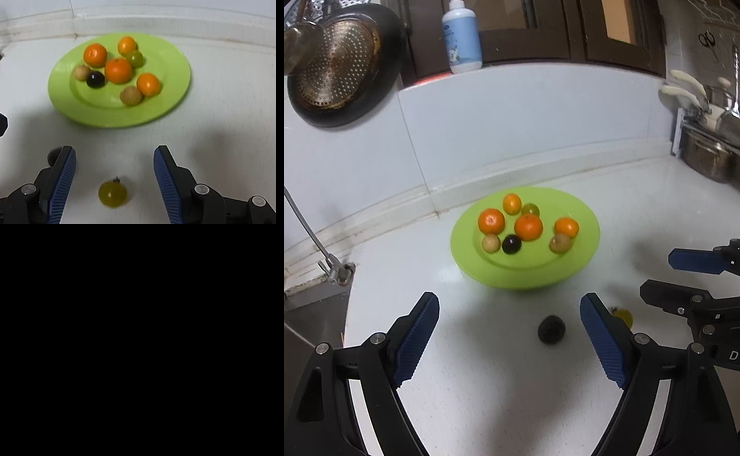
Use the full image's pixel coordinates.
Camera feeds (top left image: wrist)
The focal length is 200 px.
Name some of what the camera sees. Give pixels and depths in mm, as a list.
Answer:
- loose yellow-green fruit [112, 194]: 177 mm
- green plate [170, 100]: 254 mm

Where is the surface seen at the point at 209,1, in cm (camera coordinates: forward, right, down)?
(33.1, 14.3, -20.6)

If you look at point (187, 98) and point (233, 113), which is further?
point (187, 98)

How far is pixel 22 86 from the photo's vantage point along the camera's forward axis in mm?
317

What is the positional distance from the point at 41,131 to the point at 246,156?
10.39 inches

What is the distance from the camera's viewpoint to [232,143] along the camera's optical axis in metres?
0.228

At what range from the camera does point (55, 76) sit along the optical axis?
0.298 metres

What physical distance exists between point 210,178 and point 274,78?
0.225 metres

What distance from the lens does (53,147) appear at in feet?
0.775

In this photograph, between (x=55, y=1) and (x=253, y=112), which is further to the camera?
(x=55, y=1)

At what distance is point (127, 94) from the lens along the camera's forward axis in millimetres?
255

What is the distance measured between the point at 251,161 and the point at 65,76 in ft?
0.959

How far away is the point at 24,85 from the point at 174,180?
328mm

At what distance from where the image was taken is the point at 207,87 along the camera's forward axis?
29.1cm

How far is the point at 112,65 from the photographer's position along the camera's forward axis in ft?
0.922

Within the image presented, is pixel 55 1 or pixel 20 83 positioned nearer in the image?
pixel 20 83

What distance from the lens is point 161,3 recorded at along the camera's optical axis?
1.156 feet

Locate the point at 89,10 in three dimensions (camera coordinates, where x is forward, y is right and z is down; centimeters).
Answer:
(38.1, -9.8, -21.3)
